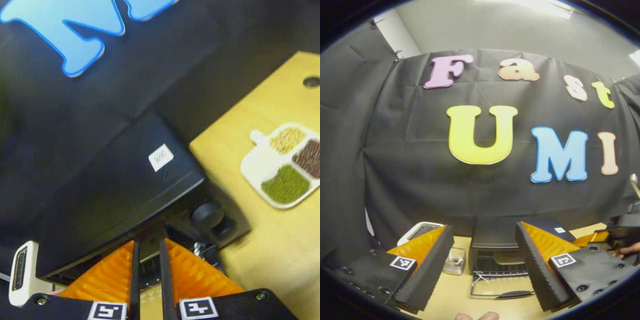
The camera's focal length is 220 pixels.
Input: I'm checking: the sectioned plate @ 290,164 further than 6in from the camera?
[A] Yes [B] No
Output: A
Input: Length of the straight line joining the sectioned plate @ 290,164 and the spot at 138,50?
[A] 16in [B] 7in
Output: A
Input: Measure the spot at 193,232 to the spot at 151,85, straight line.
[A] 14in [B] 29in
Output: A
Input: Measured from the camera, is the spot at 159,143 farther than the spot at 193,232?
[A] Yes [B] No
Output: A
Input: How long would a straight line from the spot at 159,143 to the spot at 60,277 be?
[A] 4in [B] 7in [C] 3in [D] 12in
Output: D
